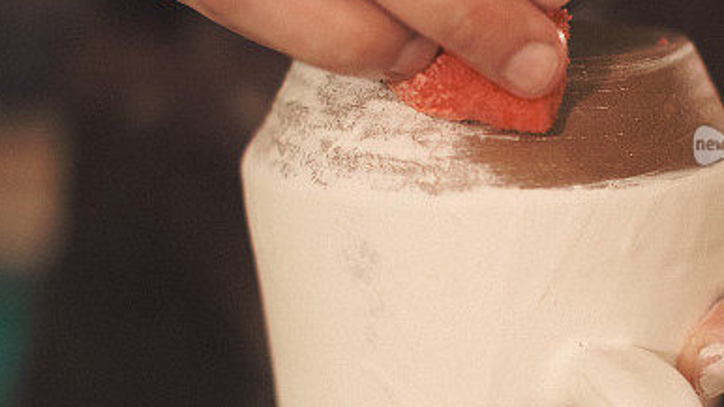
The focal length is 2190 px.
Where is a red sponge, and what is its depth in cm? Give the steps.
Position in the image: (481, 94)
Endpoints: (392, 90), (561, 98)
Apparent span = √((561 − 392)² + (98 − 90)²) = 169 px
Actual span ≈ 3.8 cm
Distance = focal length × actual span ÷ apparent span = 2190 × 3.8 ÷ 169 = 49.2 cm
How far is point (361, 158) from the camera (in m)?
0.500
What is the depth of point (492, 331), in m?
0.501
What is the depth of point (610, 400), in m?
0.487
